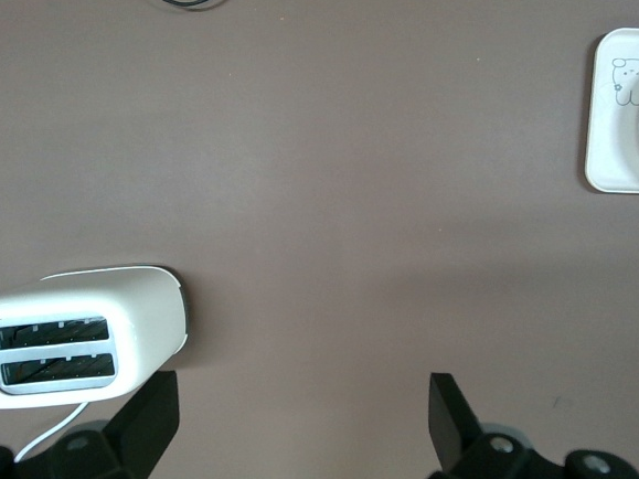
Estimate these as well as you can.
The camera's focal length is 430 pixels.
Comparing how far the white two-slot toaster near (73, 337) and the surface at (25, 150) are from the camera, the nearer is the white two-slot toaster near (73, 337).
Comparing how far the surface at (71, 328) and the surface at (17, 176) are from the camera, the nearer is the surface at (71, 328).
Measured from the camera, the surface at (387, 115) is 59.3 cm away.
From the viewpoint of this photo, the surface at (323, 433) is 63.9 cm away.
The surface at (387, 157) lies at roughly 59.9 cm from the camera.
